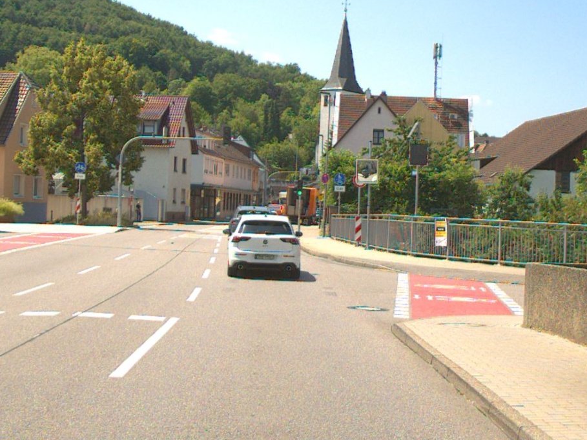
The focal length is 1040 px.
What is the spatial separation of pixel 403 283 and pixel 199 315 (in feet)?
33.2

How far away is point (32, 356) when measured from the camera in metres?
10.6

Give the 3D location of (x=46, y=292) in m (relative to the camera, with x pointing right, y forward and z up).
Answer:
(-4.36, 18.63, -1.22)

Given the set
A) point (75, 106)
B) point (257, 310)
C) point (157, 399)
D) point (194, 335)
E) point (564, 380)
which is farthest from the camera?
point (75, 106)

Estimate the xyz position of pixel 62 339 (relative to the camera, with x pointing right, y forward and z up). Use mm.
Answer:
(-2621, 11936, -1296)

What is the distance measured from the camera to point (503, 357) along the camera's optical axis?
35.5ft

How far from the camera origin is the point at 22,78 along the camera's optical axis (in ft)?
233

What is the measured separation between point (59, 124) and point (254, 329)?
52.5 meters

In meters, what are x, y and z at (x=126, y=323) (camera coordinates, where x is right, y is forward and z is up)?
(-2.21, 13.94, -1.31)

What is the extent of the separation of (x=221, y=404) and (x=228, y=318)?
696 cm

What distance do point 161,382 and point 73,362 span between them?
141 cm

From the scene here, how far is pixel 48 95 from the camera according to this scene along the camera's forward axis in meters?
64.0

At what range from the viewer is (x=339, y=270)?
28341 millimetres

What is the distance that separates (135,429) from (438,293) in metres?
15.8

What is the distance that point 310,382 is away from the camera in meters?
9.65

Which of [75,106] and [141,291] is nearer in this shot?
[141,291]

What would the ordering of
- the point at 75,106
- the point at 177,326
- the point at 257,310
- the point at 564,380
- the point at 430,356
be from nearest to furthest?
the point at 564,380 < the point at 430,356 < the point at 177,326 < the point at 257,310 < the point at 75,106

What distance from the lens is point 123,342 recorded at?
12008 mm

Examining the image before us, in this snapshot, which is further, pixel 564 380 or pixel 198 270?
pixel 198 270

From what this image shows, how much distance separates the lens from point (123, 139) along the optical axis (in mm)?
65313

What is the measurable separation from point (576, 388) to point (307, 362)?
130 inches

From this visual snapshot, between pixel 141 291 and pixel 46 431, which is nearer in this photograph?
pixel 46 431

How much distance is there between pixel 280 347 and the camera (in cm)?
1225
